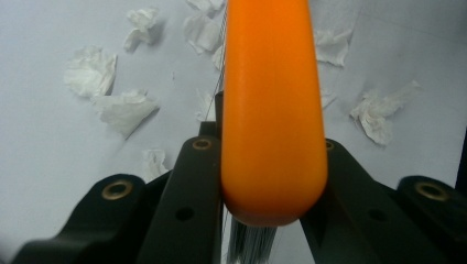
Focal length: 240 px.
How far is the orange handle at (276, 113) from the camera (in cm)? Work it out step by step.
True size ≈ 2.8 cm
Endpoints: (224, 113), (321, 113)
Size in pixels = 321 − 224 = 97 px
Distance = focal length × true size ÷ size in pixels = 240 × 2.8 ÷ 97 = 6.9 cm
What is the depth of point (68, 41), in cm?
23.7
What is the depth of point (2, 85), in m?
0.228
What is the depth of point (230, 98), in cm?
7.1
